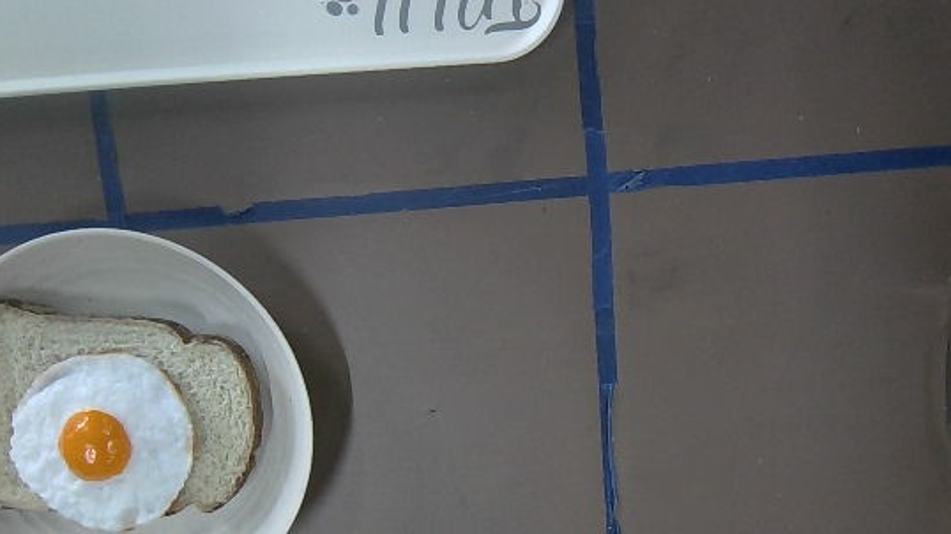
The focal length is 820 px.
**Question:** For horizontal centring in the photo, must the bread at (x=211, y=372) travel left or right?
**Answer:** Right.

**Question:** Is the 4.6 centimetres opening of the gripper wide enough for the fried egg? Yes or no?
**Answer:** No.

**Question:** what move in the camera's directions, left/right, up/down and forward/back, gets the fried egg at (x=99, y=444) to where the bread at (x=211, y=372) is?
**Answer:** Right by 5.2 centimetres; up by 3.6 centimetres; forward by 0.8 centimetres.

